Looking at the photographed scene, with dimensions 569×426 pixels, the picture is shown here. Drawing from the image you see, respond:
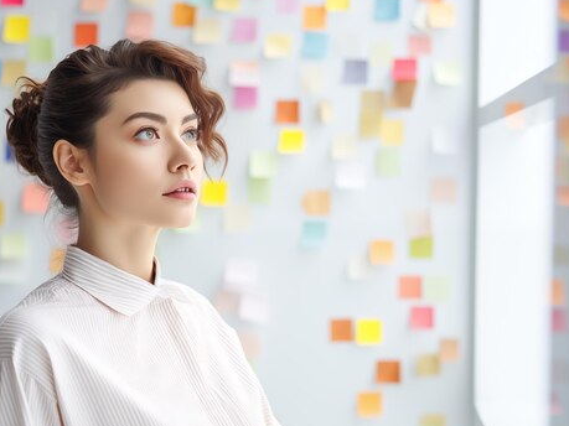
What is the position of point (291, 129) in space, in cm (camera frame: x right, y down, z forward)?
(2, -25, 263)

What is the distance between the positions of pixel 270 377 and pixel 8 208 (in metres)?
0.93

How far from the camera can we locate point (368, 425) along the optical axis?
265cm

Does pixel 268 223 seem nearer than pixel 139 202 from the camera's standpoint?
No

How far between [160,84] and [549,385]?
3.20ft

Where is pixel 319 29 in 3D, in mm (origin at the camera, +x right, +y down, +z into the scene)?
(102, -543, 2633)

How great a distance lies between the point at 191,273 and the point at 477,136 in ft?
3.08

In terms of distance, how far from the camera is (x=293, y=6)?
8.63 ft

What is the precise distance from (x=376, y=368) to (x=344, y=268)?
0.31m

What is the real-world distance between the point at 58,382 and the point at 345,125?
1.53 m

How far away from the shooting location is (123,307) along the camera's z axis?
1463 mm

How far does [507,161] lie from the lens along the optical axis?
8.42 feet

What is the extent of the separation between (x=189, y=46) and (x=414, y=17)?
0.67 meters

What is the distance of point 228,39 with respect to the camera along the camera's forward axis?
8.62 ft

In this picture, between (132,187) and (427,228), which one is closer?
(132,187)

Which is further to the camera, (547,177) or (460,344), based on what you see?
(460,344)

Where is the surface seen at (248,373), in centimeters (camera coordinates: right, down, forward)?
(-7, 30, 165)

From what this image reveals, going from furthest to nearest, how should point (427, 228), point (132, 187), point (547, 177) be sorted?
1. point (427, 228)
2. point (547, 177)
3. point (132, 187)

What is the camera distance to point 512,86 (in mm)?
2499

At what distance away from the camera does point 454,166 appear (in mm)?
2655

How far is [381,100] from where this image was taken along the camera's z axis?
264cm

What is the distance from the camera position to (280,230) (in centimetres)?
264

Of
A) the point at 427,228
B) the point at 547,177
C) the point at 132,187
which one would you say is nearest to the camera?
the point at 132,187
